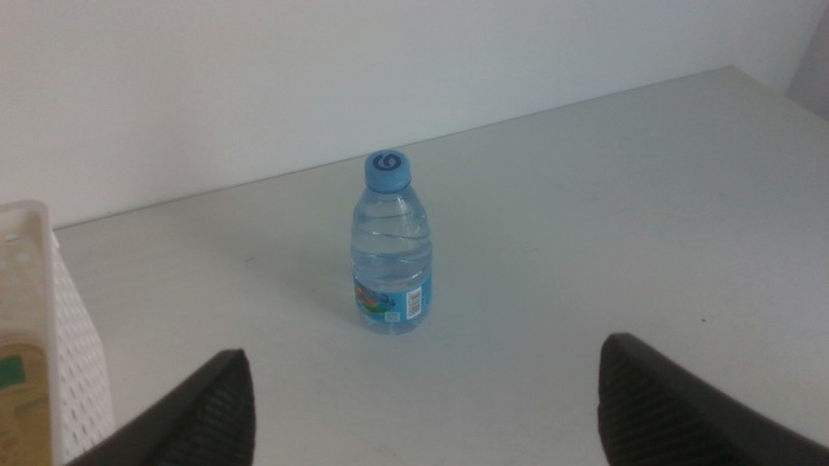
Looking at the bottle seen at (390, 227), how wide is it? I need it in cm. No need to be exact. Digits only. 6
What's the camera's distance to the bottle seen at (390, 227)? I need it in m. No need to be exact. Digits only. 0.42
